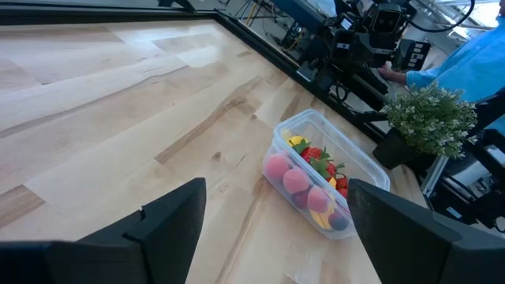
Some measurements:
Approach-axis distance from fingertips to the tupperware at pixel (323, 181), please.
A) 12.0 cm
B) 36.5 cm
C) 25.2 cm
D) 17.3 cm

D

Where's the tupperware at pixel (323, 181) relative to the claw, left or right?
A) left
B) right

B

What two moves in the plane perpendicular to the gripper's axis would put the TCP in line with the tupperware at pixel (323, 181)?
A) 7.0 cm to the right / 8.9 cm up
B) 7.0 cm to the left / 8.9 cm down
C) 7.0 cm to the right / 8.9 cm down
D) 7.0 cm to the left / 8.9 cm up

C

